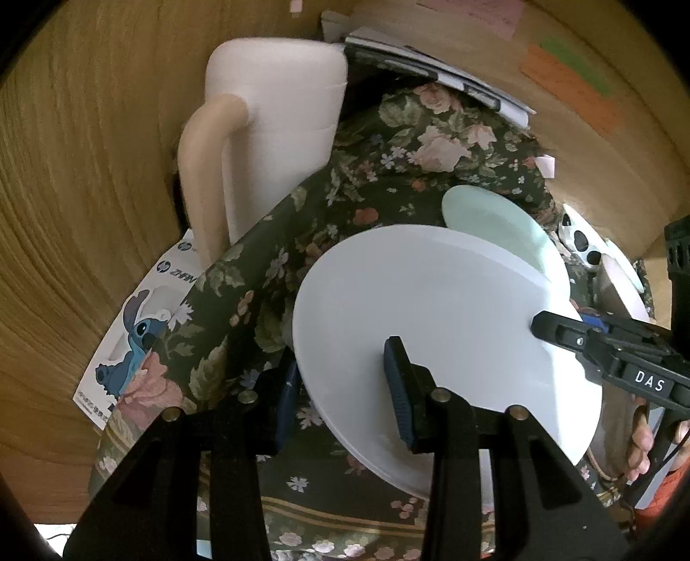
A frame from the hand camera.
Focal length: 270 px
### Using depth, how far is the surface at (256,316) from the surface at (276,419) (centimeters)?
approx. 7.6 cm

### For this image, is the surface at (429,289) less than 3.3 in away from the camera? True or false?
false

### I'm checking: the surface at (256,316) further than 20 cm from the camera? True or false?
false

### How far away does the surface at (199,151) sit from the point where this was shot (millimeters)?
approx. 81 mm

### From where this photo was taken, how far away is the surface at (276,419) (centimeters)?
approx. 7.1 cm

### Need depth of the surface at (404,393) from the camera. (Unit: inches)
approx. 3.2 in

